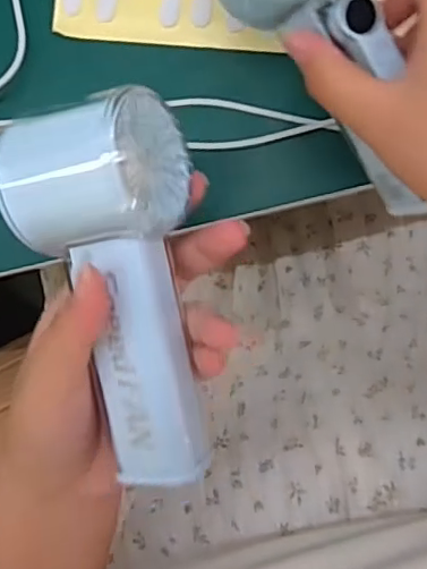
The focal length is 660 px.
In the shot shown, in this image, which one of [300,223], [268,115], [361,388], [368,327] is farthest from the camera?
[300,223]

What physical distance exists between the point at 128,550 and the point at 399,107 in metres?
0.318

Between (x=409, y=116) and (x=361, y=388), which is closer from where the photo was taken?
(x=409, y=116)

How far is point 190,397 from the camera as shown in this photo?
26.7 cm

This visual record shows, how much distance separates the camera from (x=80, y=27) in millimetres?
339

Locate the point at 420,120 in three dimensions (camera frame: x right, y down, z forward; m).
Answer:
(0.075, -0.059, 0.236)

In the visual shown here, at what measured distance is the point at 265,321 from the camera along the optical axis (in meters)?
0.479

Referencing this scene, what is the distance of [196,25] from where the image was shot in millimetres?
334

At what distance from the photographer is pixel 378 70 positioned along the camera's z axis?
0.263m

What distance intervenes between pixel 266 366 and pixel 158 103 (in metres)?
0.247

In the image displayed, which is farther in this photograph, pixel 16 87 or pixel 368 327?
pixel 368 327

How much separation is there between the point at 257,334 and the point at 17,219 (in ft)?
0.835

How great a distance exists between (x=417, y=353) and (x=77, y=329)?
0.875 feet

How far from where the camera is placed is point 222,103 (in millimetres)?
342

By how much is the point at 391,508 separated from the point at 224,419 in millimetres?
117

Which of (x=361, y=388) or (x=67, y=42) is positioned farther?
(x=361, y=388)

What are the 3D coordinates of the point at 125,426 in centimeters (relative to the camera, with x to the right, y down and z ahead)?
(-3.6, 5.7, 26.5)

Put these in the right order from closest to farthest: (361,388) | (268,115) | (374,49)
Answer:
(374,49), (268,115), (361,388)

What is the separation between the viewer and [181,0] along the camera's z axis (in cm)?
33.2

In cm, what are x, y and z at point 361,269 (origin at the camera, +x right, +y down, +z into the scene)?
(10.7, -1.1, 47.4)

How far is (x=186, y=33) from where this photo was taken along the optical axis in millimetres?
336

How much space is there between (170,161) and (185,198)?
0.65 inches

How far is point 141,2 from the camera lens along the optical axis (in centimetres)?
33.6
